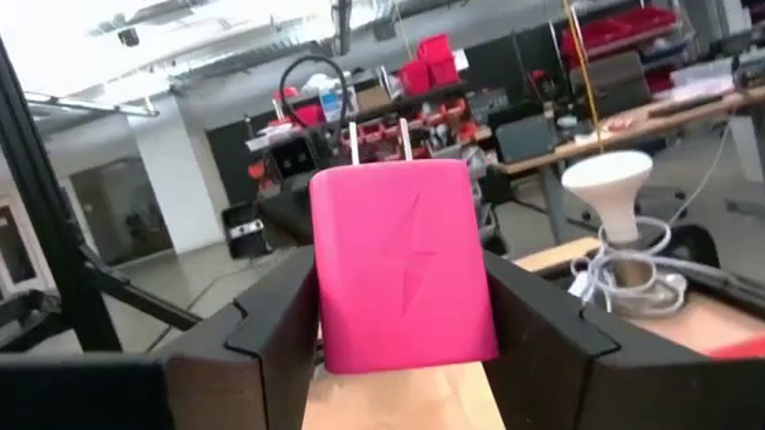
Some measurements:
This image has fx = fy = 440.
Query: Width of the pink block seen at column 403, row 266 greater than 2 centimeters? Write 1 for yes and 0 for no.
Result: 1
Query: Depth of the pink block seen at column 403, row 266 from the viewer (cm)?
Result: 8.8 centimeters.
